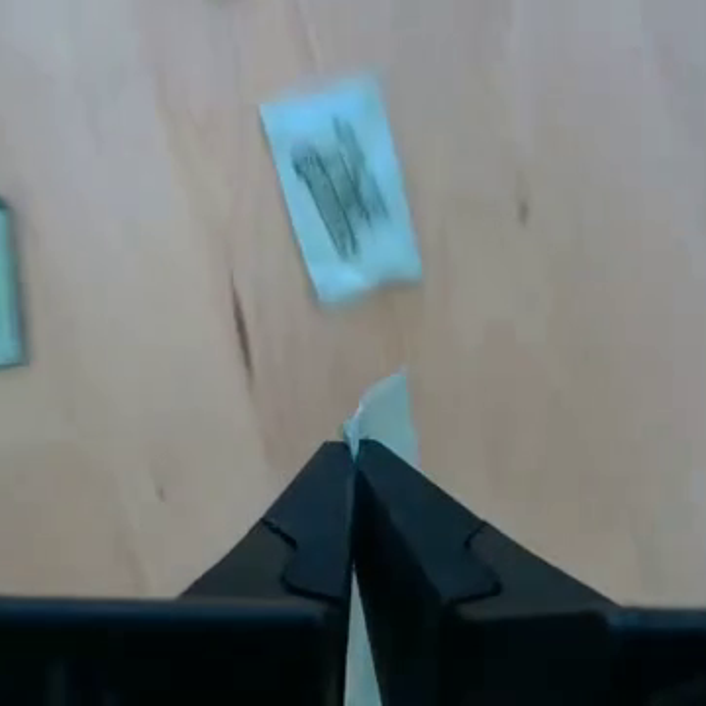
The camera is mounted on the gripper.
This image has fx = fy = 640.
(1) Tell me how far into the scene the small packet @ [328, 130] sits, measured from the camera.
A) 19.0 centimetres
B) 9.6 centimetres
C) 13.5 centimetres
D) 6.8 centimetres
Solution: A
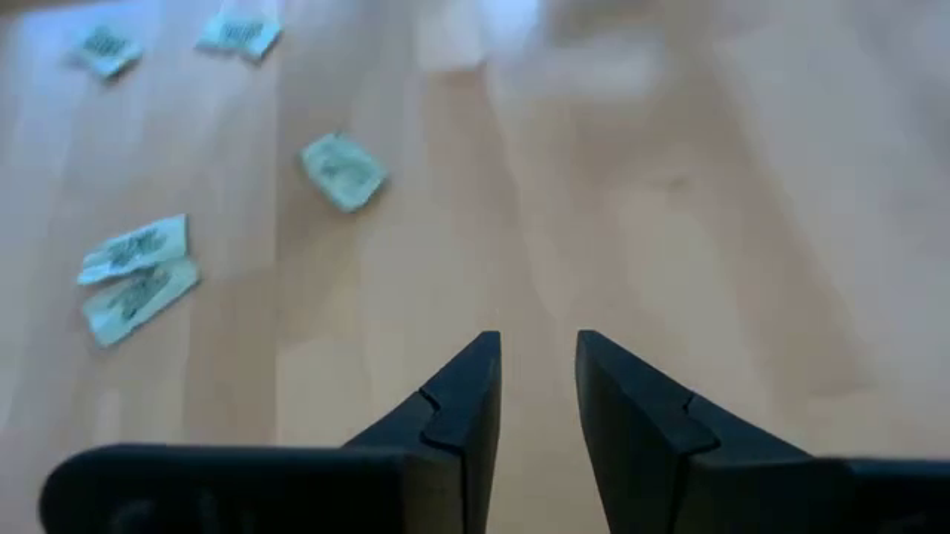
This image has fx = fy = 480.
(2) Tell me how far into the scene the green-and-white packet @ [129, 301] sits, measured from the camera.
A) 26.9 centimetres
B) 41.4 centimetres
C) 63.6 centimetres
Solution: A
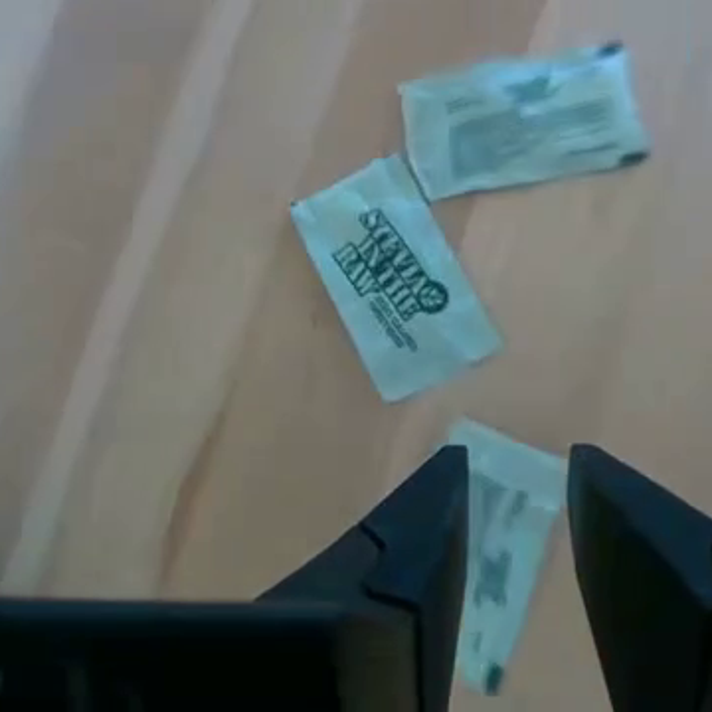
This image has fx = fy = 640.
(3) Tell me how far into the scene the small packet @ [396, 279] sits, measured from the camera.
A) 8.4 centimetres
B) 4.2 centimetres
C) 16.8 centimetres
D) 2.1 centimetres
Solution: C
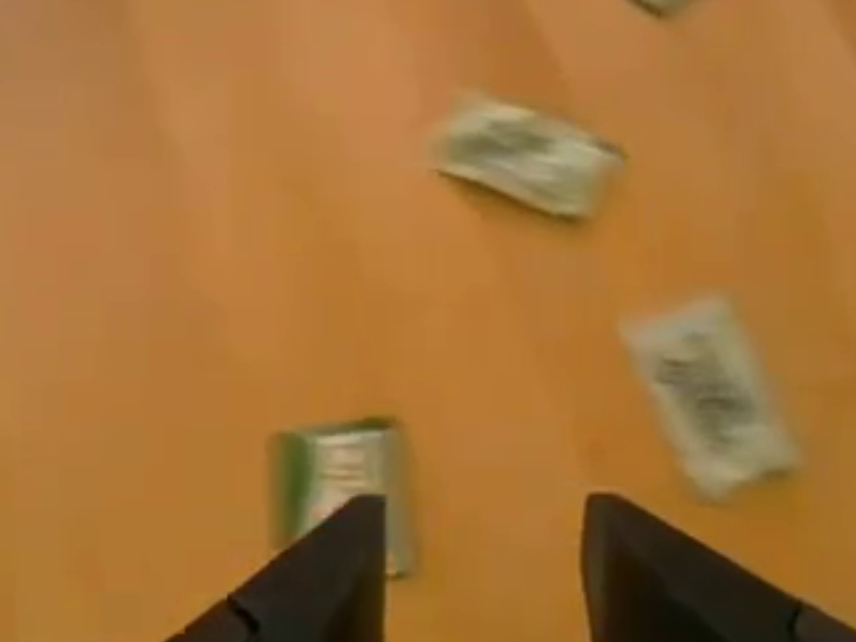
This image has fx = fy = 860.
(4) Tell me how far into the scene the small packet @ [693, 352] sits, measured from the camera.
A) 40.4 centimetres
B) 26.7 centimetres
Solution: B
